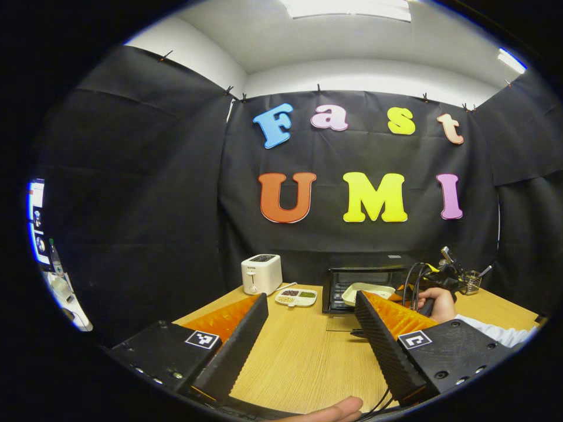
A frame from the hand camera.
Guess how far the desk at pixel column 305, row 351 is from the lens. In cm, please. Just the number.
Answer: 32.4
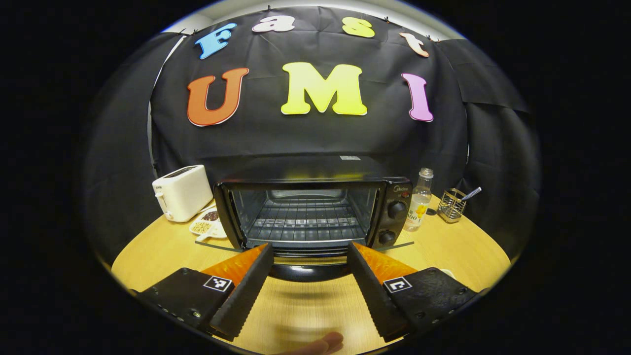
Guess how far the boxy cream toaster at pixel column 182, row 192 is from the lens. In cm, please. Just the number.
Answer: 34.7
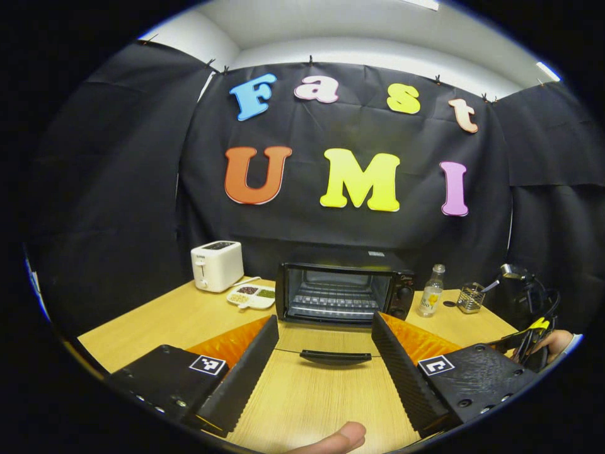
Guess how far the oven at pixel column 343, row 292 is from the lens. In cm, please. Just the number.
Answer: 58.5
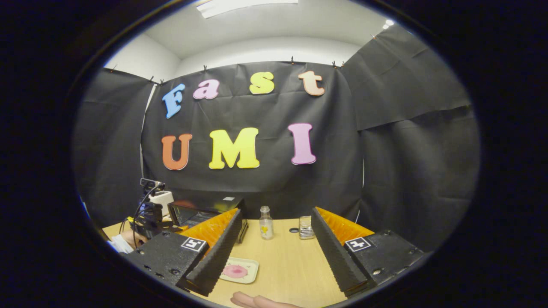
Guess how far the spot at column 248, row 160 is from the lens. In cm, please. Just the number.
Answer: 87.5
